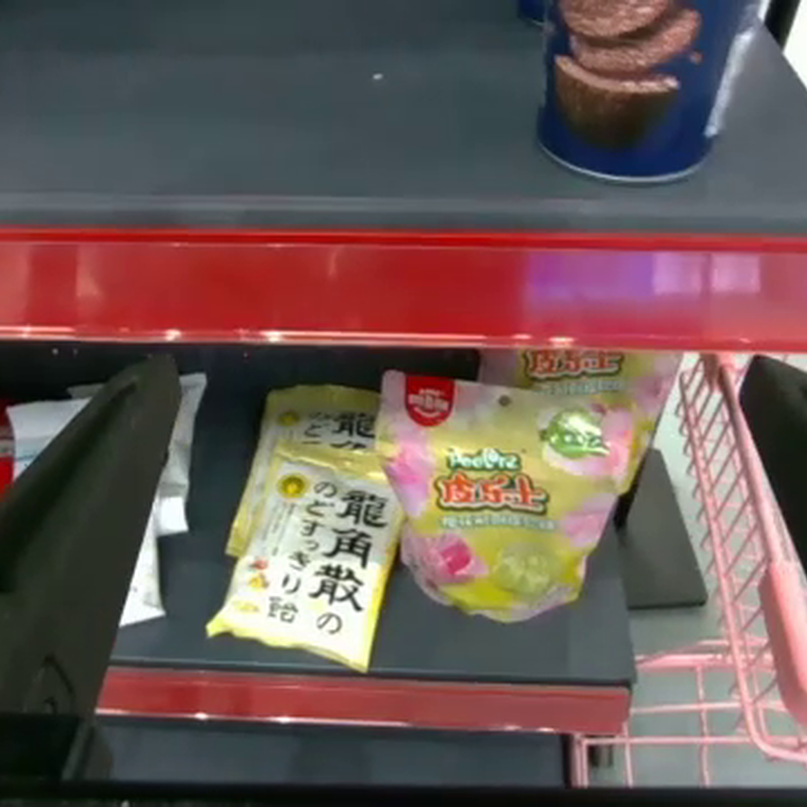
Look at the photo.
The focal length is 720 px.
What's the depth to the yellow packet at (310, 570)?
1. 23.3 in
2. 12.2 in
1.
